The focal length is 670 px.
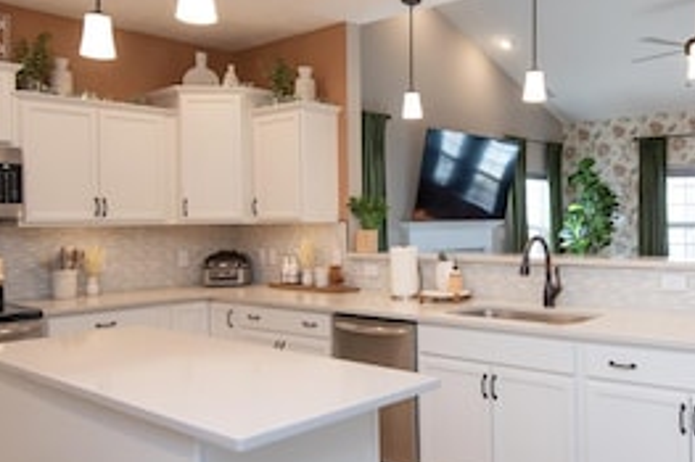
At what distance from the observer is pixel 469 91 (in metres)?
7.26

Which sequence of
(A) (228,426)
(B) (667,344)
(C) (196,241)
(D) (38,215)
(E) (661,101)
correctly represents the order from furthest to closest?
(E) (661,101) → (C) (196,241) → (D) (38,215) → (B) (667,344) → (A) (228,426)

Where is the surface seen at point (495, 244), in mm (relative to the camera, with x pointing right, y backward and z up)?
(1796, -7734, -148)

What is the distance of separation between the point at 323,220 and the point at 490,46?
3.70 m

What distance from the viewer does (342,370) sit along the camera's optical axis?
85.9 inches

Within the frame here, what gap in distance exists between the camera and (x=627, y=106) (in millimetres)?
8072

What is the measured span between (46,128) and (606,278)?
335 centimetres

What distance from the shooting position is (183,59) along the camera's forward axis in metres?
5.41

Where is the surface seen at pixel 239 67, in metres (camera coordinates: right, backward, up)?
(-0.80, -5.64, 1.33)

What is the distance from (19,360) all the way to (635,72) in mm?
6629

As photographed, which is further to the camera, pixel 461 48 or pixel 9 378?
pixel 461 48

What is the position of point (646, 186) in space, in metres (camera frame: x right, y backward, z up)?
(3.91, -8.18, 0.59)

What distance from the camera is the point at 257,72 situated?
5494 millimetres

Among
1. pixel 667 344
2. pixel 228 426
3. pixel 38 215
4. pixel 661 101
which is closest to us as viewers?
pixel 228 426

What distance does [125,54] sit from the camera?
5.07 meters

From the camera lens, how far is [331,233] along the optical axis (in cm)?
483

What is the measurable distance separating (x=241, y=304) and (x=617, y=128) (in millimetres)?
6216

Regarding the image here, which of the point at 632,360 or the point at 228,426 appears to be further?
the point at 632,360

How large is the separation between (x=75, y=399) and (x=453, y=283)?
6.84 ft

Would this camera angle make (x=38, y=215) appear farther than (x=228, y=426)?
Yes

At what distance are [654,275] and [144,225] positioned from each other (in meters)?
3.42

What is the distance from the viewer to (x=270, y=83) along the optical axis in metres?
5.16

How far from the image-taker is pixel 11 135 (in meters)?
4.20
